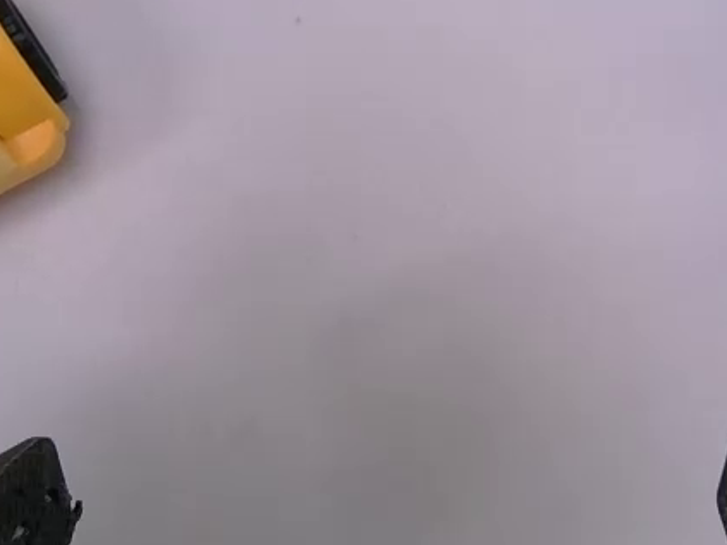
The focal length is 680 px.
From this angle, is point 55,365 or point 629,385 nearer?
point 55,365

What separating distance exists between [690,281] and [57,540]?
6.21 inches

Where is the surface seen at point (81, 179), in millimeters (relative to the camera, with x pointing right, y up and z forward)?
(-62, 21, 150)

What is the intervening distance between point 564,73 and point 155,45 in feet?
0.338

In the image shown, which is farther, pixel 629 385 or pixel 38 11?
pixel 629 385

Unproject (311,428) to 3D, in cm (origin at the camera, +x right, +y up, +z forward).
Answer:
(-1.2, -3.6, 15.8)

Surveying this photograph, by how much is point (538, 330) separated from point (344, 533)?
0.220 ft

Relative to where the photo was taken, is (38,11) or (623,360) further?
(623,360)

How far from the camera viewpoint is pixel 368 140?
0.163 metres

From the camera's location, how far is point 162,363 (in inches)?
6.00

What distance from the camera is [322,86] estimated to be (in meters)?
0.161

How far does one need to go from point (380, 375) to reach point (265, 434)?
0.096 feet

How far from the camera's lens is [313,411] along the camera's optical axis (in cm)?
15.9

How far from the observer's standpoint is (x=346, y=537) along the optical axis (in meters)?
0.159

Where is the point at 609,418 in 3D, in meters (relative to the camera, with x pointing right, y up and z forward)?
(0.063, -0.037, 0.173)

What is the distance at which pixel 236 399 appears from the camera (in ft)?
0.509

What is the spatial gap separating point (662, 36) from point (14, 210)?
0.557ft

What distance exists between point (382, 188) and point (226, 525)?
0.277 ft

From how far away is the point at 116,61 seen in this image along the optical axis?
152mm

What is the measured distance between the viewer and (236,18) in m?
0.157

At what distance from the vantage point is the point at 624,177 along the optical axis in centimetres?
17.6
